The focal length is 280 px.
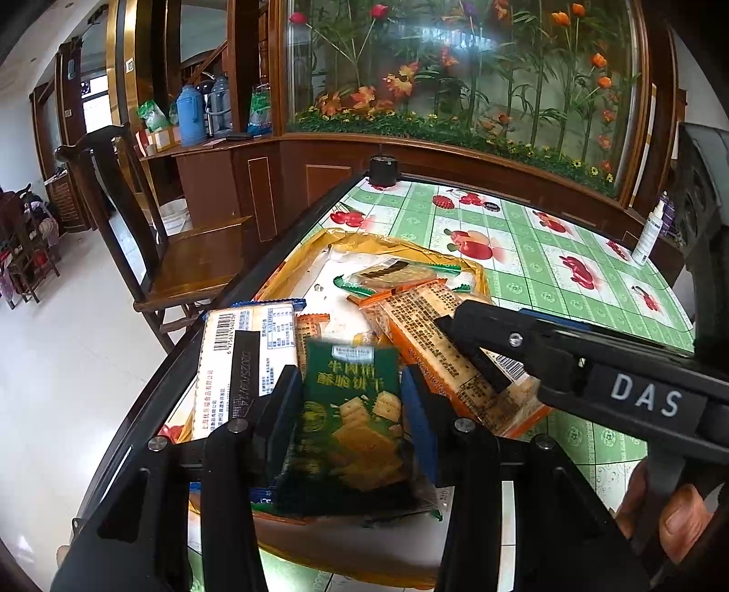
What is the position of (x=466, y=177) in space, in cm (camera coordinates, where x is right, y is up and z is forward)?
(51.1, 52.8, 107.5)

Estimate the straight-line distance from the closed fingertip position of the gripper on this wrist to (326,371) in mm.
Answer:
16

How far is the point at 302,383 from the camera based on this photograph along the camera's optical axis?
0.115 metres

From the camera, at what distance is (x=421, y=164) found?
1098 millimetres

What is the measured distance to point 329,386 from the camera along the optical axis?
4.50 inches

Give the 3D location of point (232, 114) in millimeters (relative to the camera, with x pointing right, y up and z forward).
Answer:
(-599, 935, 1117)

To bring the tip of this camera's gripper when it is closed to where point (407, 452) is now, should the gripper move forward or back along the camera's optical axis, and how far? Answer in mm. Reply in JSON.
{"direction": "back", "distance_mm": 33}

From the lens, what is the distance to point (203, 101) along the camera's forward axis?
1087 millimetres

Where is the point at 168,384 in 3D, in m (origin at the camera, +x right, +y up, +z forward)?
(-0.155, -0.073, 0.195)

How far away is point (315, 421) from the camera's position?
105 millimetres

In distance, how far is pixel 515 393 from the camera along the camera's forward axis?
0.126 meters

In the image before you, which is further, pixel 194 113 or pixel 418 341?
pixel 194 113

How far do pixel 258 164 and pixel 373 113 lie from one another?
600 mm

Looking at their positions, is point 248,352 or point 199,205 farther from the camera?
point 199,205

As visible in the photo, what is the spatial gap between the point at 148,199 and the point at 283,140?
698 mm

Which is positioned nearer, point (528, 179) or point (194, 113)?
point (528, 179)

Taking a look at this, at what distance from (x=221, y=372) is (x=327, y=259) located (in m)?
0.211

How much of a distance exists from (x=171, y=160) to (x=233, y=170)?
29.43 inches

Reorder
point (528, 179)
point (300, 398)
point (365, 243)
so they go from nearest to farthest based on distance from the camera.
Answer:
point (300, 398) < point (365, 243) < point (528, 179)

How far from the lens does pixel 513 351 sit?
86 millimetres

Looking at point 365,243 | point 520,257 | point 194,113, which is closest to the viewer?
point 365,243

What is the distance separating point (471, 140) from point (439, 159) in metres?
0.189

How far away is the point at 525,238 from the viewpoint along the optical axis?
41.0 cm

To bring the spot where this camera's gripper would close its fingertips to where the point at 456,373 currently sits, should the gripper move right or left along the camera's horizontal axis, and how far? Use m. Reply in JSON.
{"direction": "right", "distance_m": 0.056}

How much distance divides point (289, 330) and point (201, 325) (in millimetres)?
152

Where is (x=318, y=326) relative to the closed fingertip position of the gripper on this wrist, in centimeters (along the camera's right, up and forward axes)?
(-2.0, 1.6, 5.4)

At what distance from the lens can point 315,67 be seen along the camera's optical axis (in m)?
0.967
